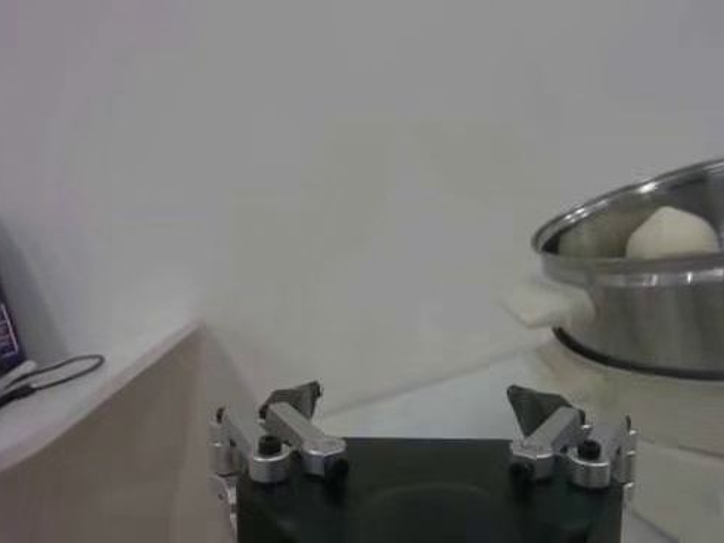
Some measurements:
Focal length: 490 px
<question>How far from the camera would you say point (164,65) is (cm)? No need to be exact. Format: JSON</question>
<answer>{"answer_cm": 68}</answer>
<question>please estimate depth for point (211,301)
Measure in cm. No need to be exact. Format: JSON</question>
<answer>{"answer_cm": 74}</answer>
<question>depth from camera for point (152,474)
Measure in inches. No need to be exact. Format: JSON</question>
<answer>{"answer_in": 32}</answer>
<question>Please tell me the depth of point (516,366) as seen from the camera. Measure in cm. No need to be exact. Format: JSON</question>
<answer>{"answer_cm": 66}</answer>
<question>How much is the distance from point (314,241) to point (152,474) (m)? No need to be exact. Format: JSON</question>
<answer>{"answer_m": 0.48}</answer>
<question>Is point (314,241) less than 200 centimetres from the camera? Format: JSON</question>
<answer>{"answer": true}</answer>
